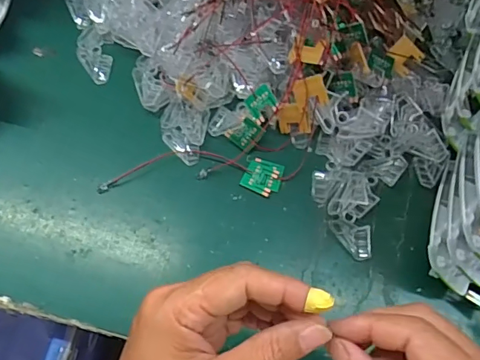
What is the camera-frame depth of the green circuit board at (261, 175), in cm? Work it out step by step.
Edge pixels: (244, 172), (280, 186)
Physical size across the view ≈ 3.2 cm
Apparent size = √((280 - 244)² + (186 - 172)²) = 39 px
Focal length ≈ 460 px
Distance from the camera = focal length · physical size / apparent size = 460 · 3.2 / 39 = 37.7 cm
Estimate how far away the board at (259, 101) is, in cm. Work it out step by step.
Edge pixels: (250, 114), (273, 92)
Physical size across the view ≈ 2.6 cm
Apparent size = √((273 - 250)² + (114 - 92)²) = 32 px
Distance from the camera = focal length · physical size / apparent size = 460 · 2.6 / 32 = 37.4 cm
